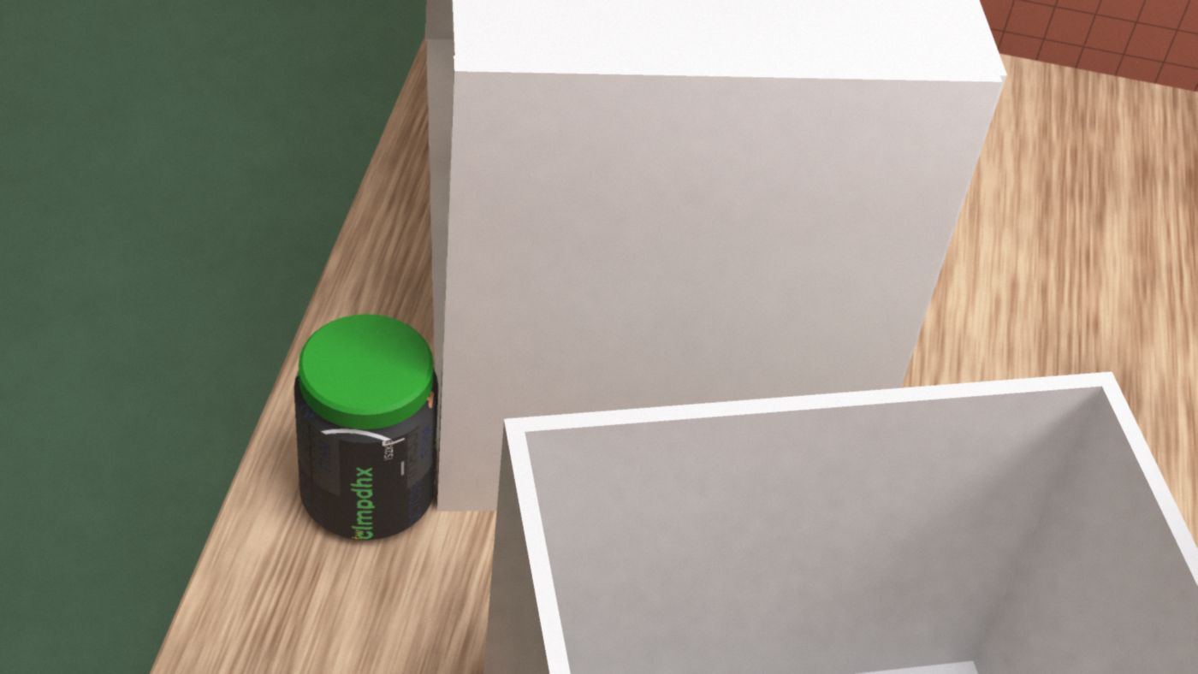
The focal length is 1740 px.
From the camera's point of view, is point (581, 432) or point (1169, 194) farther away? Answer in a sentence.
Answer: Of the two, point (1169, 194) and point (581, 432), the farther is point (1169, 194).
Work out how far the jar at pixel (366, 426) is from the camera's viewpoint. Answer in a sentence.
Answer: The distance between the lens and the jar at pixel (366, 426) is 33.1 inches.
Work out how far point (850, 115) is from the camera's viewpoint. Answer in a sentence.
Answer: Point (850, 115) sits 29.3 inches from the camera.
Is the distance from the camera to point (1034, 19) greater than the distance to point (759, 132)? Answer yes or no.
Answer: yes
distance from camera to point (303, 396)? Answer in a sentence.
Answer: Point (303, 396) is at a depth of 33.5 inches.
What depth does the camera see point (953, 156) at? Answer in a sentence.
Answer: The image puts point (953, 156) at a depth of 30.2 inches.
